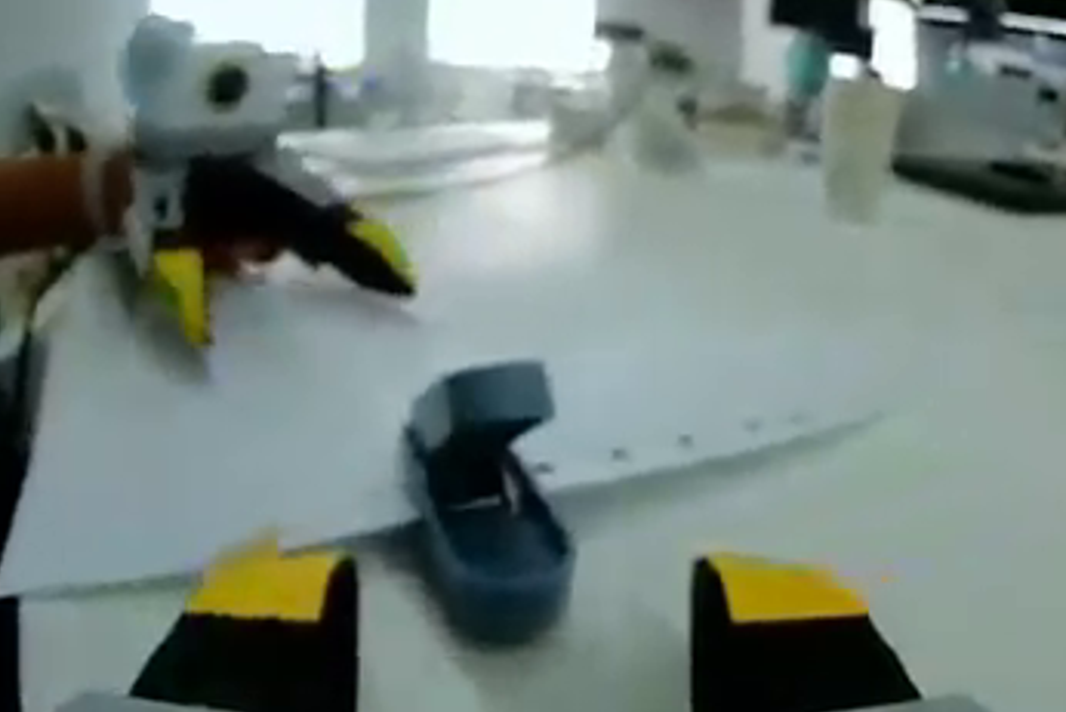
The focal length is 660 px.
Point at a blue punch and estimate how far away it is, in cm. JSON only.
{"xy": [497, 556], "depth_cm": 12.5}
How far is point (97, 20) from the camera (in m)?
3.51
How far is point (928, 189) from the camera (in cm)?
73.9
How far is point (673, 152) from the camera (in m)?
0.71
